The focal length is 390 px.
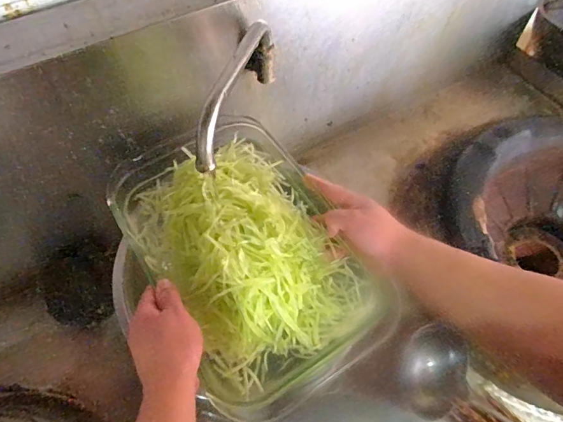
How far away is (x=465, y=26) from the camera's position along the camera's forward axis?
2.750 ft

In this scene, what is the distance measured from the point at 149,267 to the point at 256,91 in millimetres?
341

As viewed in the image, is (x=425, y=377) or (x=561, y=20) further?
(x=561, y=20)

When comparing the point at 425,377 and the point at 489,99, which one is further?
the point at 489,99

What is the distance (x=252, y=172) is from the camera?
0.553 meters

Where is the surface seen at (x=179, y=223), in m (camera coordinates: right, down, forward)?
(-0.132, 0.017, 0.504)

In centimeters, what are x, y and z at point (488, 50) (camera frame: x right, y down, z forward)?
(50.7, -39.2, 94.9)

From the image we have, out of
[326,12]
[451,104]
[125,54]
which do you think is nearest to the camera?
[125,54]

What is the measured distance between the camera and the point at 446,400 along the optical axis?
58.5 cm

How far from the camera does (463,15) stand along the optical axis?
80.3cm

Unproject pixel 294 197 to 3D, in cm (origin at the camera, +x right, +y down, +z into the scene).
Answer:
(1.8, -1.9, 54.8)

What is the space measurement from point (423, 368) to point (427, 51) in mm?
637

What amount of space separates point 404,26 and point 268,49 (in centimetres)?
33.6

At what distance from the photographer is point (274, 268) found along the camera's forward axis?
44.1 centimetres

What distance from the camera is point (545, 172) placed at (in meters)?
0.783

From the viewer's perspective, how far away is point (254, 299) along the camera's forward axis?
437mm

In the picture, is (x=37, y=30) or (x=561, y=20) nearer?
(x=37, y=30)

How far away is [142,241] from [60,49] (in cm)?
24.7

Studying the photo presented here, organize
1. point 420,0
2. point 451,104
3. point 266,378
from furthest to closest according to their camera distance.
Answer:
point 451,104 > point 420,0 > point 266,378

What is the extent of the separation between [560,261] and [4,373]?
1.061m

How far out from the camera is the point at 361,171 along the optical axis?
837mm

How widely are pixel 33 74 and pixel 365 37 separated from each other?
0.517m

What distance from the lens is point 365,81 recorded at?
79.0 cm
